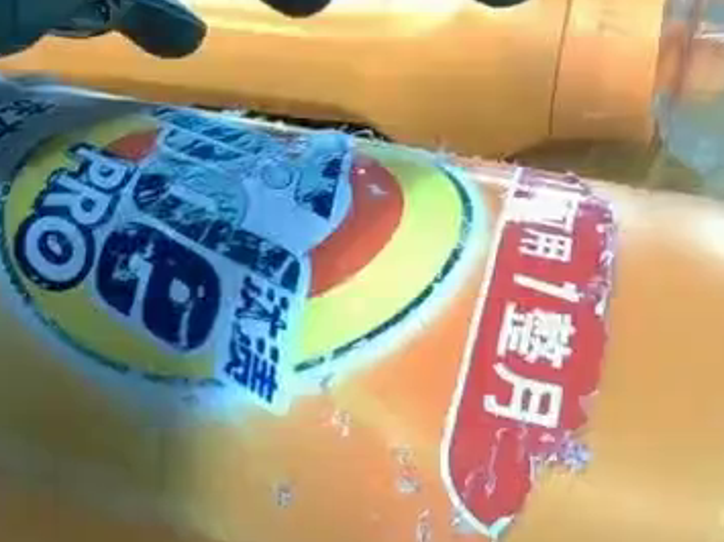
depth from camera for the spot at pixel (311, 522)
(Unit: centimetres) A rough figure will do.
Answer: It's about 10 cm away.
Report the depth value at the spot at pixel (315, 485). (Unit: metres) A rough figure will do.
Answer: Roughly 0.10 m.
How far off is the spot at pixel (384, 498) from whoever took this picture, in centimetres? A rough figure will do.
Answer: Close to 10 cm.
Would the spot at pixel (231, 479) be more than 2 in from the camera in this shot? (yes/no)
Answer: Yes.
